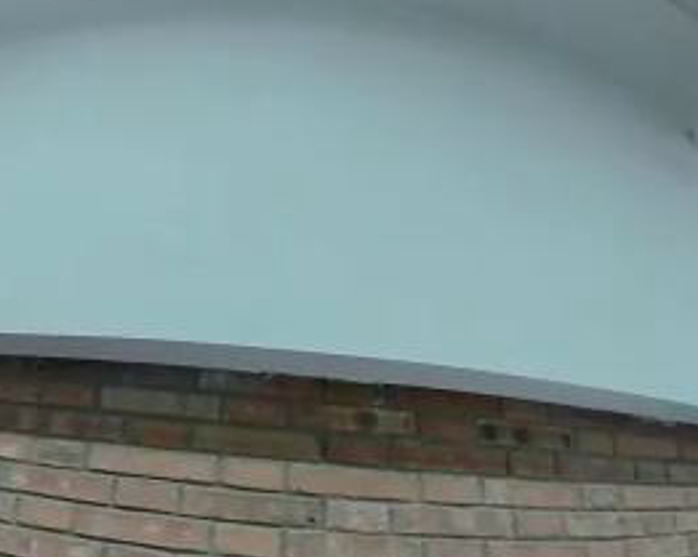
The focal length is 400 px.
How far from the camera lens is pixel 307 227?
0.781 m

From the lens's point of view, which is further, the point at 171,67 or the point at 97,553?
the point at 171,67

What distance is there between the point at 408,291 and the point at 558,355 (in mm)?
298

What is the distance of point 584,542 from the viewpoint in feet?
2.234

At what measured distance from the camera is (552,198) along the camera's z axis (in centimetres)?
103.9

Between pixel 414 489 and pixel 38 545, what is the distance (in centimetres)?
67.4

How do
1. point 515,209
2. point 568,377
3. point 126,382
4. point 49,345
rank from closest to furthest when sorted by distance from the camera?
point 49,345
point 126,382
point 568,377
point 515,209

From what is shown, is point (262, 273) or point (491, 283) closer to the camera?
point (262, 273)

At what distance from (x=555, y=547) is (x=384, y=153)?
882mm

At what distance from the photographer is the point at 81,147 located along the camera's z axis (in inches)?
32.66

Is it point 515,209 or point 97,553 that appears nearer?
point 97,553

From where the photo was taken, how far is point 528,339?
0.743m

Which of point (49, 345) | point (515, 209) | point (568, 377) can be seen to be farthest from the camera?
point (515, 209)

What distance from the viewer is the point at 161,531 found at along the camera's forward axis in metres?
0.503

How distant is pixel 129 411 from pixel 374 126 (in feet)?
2.815

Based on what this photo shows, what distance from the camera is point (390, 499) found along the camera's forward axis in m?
0.637

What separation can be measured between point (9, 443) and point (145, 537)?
1.072 feet

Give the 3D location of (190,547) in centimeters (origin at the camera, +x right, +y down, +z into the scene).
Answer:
(-23.4, 41.7, 50.0)

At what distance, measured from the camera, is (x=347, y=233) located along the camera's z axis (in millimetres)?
793

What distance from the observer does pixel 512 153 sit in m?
1.118

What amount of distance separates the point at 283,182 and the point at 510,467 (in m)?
0.710

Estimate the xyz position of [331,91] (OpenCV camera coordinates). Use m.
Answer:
(-0.028, -0.494, 1.114)

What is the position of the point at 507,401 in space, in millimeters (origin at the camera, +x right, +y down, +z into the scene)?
(332, 230, 819)
